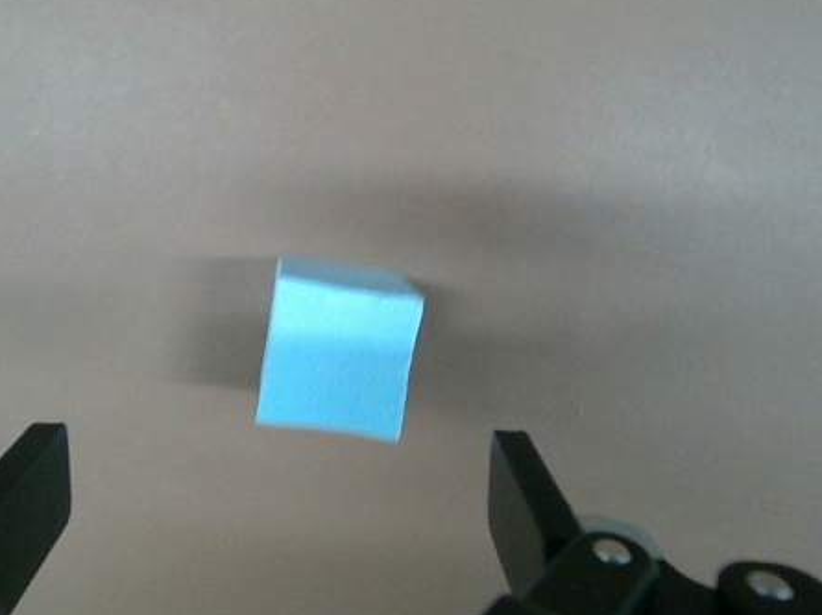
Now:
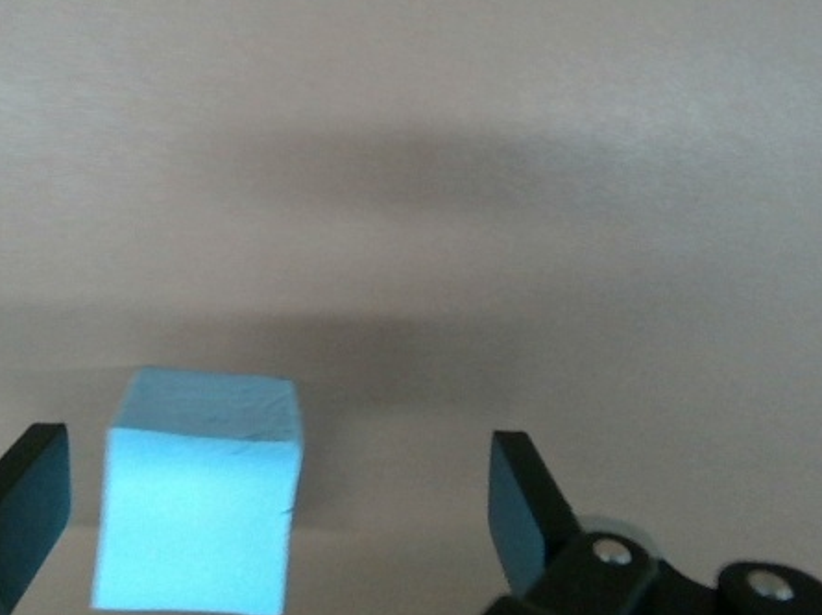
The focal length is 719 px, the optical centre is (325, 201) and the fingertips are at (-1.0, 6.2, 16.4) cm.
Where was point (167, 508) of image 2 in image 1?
[317, 344]
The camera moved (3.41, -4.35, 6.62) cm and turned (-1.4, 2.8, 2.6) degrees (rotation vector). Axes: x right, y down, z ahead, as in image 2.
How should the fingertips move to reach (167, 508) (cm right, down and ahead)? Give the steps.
Same point in image 1: (317, 344)
Lens distortion: small
Corrected for the turn = (317, 344) rotated by (1.4, -2.8, -2.6) degrees = (288, 327)
Parallax in y = 327 − 508 = -181 px
Pixels from centre = 327 − 201 = 126 px
Depth = (focal length × move down − pixels from centre × move ahead) / parallax = (719 × (-4.35) − 126 × 6.62) / (-181) = (-3127.65 − 834.12) / (-181) = -3961.77 / (-181) = 21.9 cm
Right of the camera = (x − centre x) × depth / focal length = (167 − 325) × 21.9 / 719 = -4.8 cm
Down from the camera = (y − centre y) × depth / focal length = (508 − 201) × 21.9 / 719 = 9.4 cm
From the fingertips = (right, down, depth) − fingertips = (-4.8, 9.4, 21.9) − (-1.0, 6.2, 16.4) = (-3.8, 3.2, 5.5) cm
Between the fingers? no
